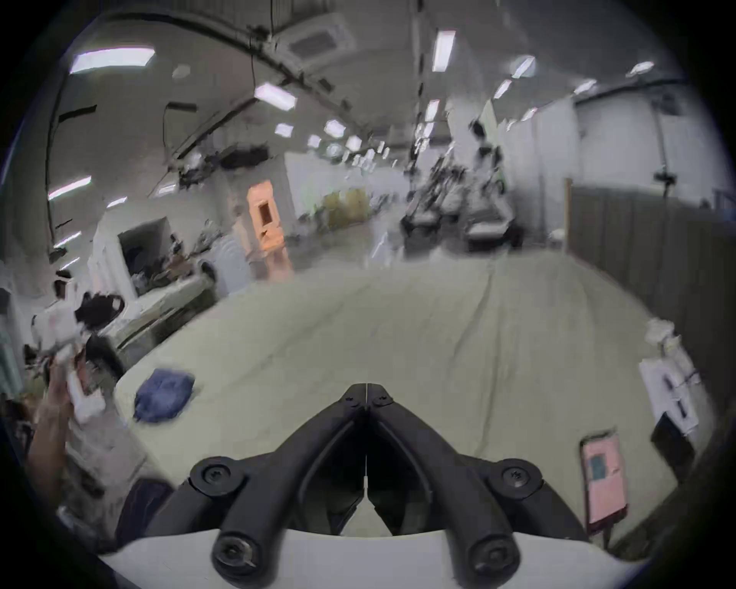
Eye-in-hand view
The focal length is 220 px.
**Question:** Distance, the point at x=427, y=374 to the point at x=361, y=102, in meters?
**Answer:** About 9.409 meters apart.

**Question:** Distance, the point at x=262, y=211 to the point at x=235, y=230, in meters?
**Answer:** About 1.189 meters apart.

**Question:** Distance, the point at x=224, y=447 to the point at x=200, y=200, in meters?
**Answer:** About 8.630 meters apart.

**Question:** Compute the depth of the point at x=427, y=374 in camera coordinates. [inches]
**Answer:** It's about 16.1 inches away.

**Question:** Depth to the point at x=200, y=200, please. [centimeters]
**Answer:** Somewhere near 573.0 centimeters.

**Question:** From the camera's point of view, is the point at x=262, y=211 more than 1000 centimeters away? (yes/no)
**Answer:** No

